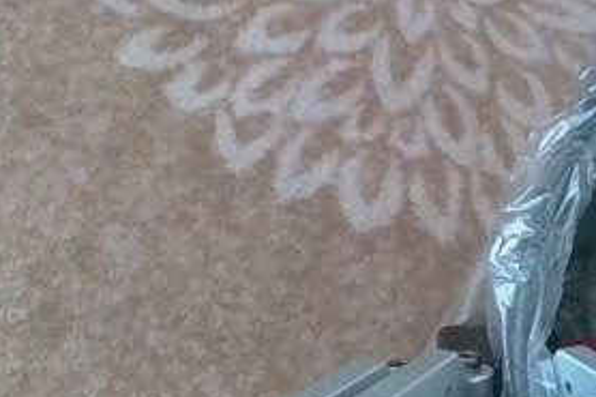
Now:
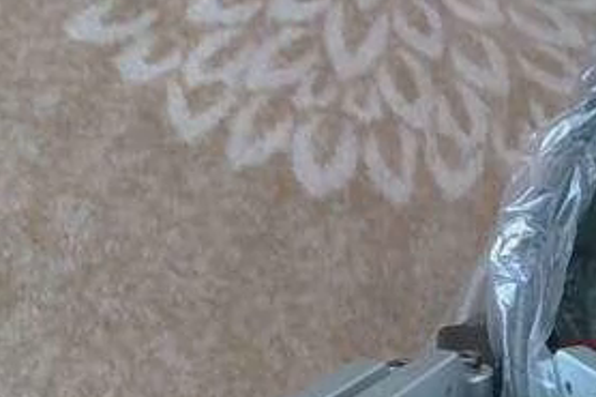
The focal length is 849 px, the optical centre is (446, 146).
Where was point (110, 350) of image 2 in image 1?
[156, 384]
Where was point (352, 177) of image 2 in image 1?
[398, 213]
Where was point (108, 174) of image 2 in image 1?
[156, 204]
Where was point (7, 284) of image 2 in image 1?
[55, 313]
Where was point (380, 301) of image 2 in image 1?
[424, 341]
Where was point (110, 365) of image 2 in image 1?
out of view
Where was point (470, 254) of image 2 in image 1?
hidden
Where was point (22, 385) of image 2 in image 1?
out of view
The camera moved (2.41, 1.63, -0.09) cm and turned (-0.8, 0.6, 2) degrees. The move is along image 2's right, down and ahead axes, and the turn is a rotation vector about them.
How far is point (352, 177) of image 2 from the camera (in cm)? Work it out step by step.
Same point in image 1: (398, 213)
Lens distortion: small
With the camera's turn undone = (398, 213) rotated by (0.8, -0.6, -2) degrees = (391, 203)
Shift in x = 391 - 352 = 39 px
Pixels from centre = 391 - 446 = -55 px
Depth = (focal length * move right - pixels from centre * move ahead) / shift = (849 * 2.41 - (-55) * (-0.09)) / 39 = (2046.09 - 4.95) / 39 = 2041.14 / 39 = 52.3 cm
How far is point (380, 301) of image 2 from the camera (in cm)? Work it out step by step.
Same point in image 1: (424, 341)
Lens distortion: small
With the camera's turn undone = (424, 341) rotated by (0.8, -0.6, -2) degrees = (422, 329)
Shift in x = 422 - 380 = 42 px
Pixels from centre = 422 - 446 = -24 px
Depth = (focal length * move right - pixels from centre * move ahead) / shift = (849 * 2.41 - (-24) * (-0.09)) / 42 = (2046.09 - 2.16) / 42 = 2043.93 / 42 = 48.7 cm
